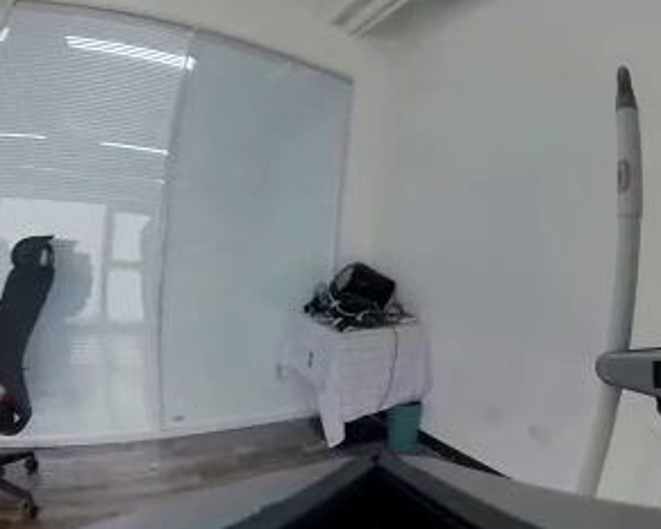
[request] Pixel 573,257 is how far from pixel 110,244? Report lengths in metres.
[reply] 2.16 metres.
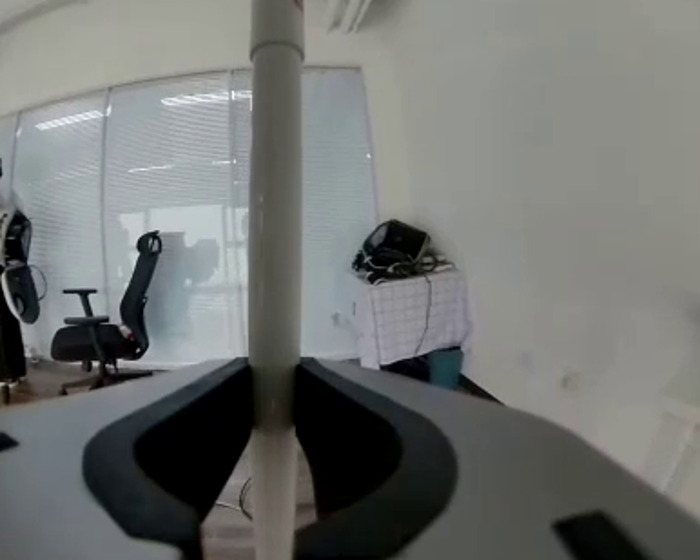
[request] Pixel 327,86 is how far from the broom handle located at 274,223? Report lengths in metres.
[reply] 2.31 metres.
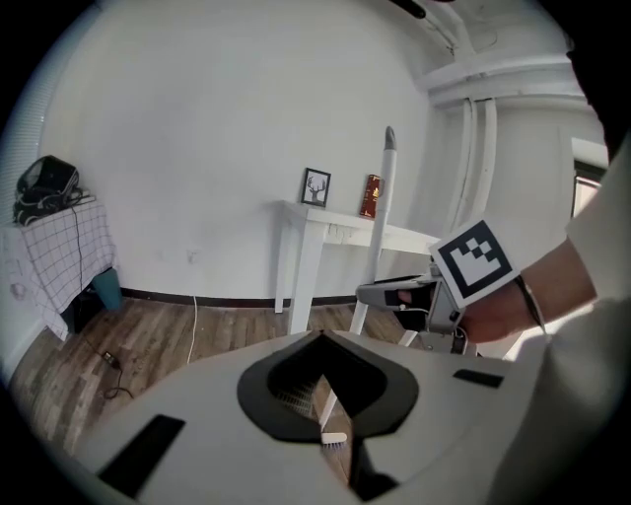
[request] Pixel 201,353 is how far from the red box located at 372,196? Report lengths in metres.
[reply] 1.36 metres.
